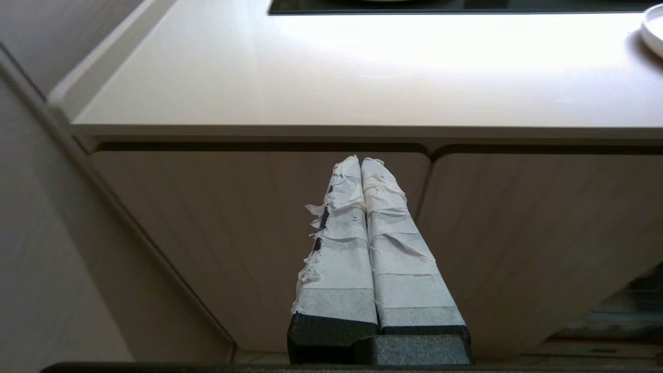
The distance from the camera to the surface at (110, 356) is 50.2 cm.
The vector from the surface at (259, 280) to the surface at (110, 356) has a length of 24.9 cm.
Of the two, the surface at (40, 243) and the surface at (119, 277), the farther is the surface at (119, 277).
